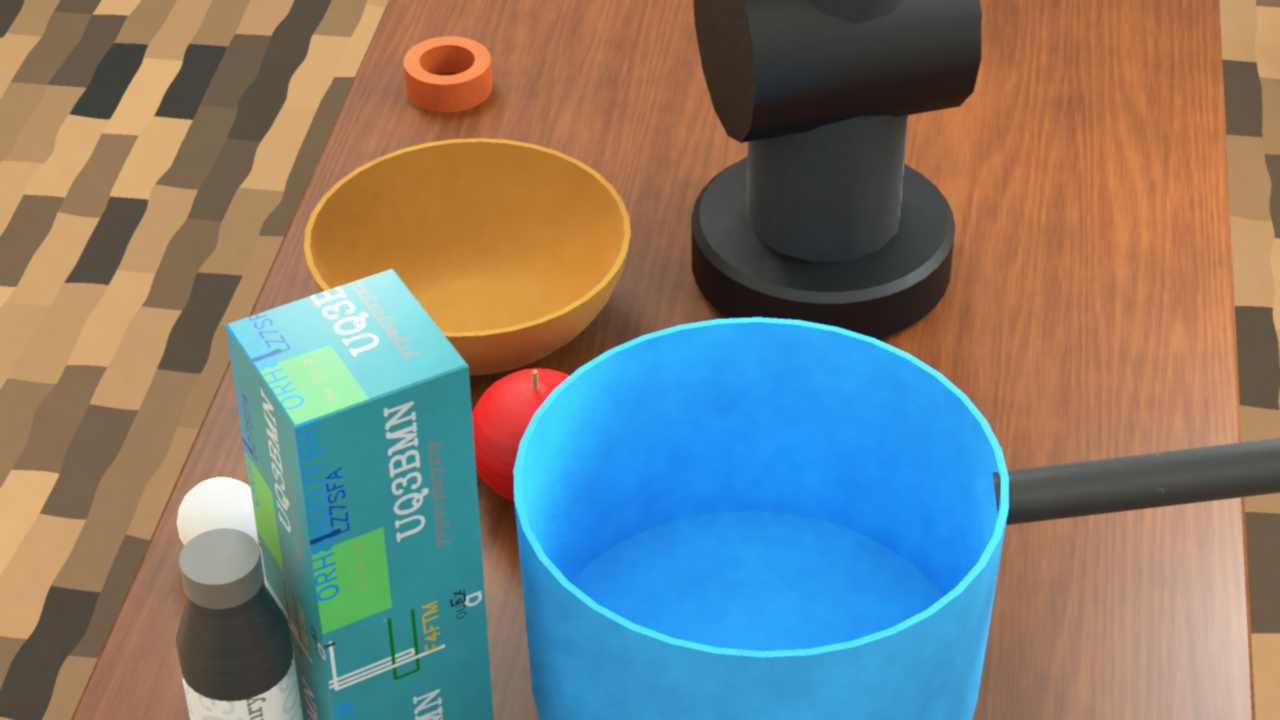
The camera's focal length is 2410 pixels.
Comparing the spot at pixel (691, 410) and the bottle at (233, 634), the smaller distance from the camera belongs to the bottle at (233, 634).
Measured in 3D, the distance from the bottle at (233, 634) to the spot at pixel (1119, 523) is 16.9 in.
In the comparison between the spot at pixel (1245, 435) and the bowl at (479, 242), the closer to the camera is the bowl at (479, 242).
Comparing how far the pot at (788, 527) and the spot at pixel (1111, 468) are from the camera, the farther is the pot at (788, 527).
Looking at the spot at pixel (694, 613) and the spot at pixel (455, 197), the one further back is the spot at pixel (455, 197).
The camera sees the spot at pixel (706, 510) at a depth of 43.9 in.
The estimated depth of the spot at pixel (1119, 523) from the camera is 43.9 in.
